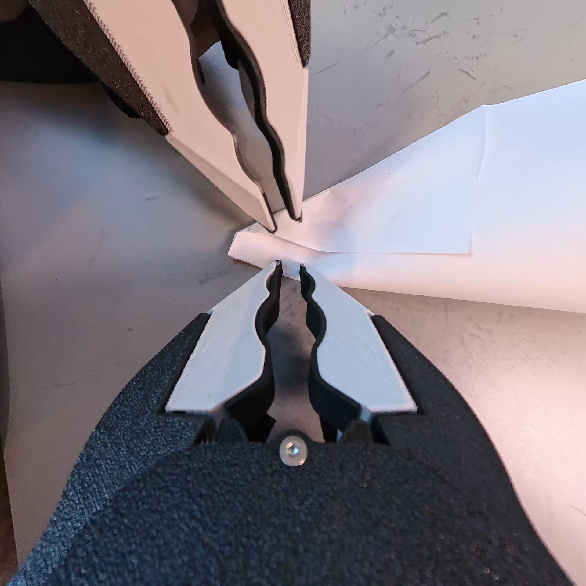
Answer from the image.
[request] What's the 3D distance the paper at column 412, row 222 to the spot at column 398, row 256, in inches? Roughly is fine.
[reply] 1
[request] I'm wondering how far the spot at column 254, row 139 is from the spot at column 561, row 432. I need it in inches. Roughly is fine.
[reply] 10
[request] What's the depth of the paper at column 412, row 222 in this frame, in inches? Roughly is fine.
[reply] 6
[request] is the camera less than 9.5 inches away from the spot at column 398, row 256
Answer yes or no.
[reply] yes
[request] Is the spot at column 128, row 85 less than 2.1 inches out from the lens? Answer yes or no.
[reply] no
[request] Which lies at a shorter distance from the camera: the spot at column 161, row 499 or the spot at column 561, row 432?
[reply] spot at column 161, row 499
